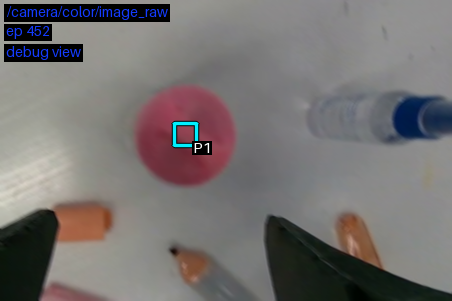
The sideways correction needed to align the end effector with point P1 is 1.0 cm to the right.
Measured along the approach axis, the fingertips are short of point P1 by 2.6 cm.
